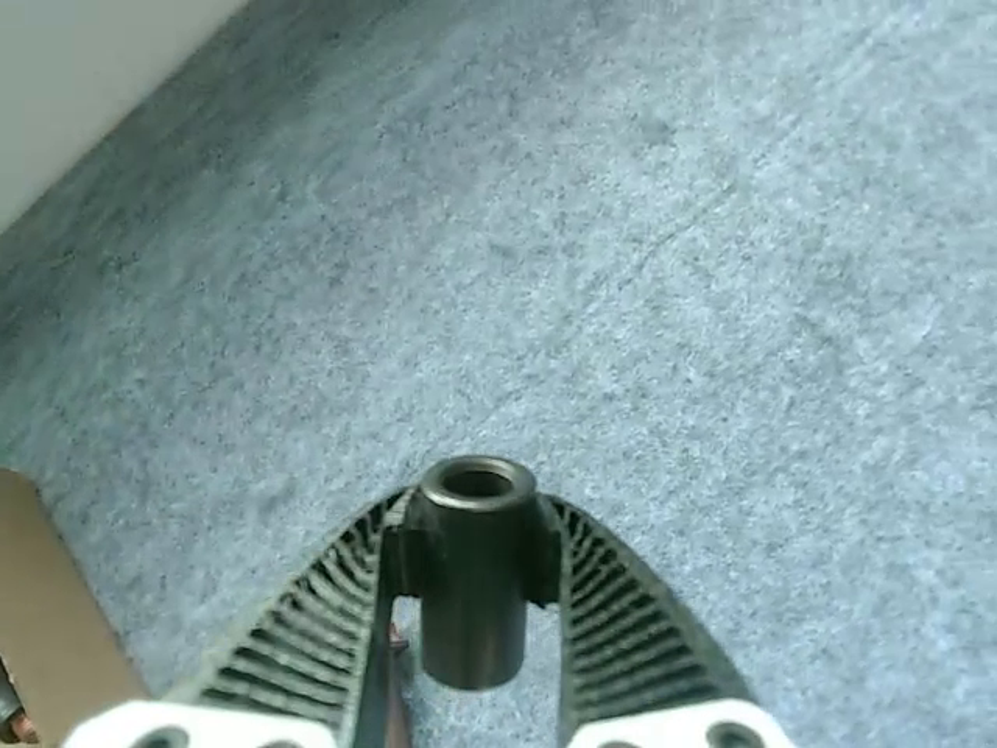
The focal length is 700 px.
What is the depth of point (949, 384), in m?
0.20
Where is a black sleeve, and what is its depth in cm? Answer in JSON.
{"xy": [471, 577], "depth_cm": 11.0}
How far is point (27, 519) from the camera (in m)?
0.28
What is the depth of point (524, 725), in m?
0.20
